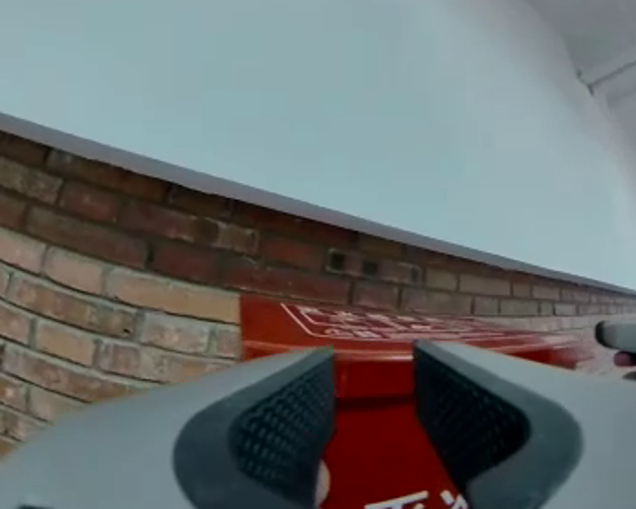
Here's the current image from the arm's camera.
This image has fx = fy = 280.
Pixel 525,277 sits 76.0cm from the camera.
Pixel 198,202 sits 47.5cm from the camera.
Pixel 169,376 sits 44.1cm from the camera.
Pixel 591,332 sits 93.9cm from the camera.
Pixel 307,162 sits 40.5cm from the camera.
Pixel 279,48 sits 40.0cm from the camera.
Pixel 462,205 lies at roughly 50.9cm from the camera.
